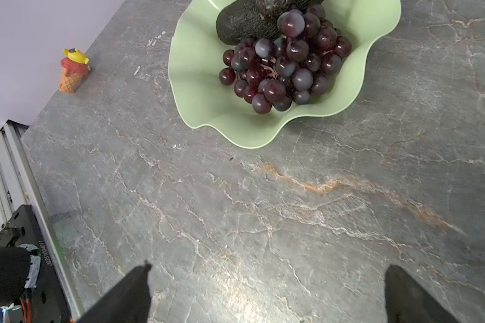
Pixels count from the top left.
From the tips of the fingers, how far is it to the pale green fruit bowl near [362, 5]? -> 23.2 cm
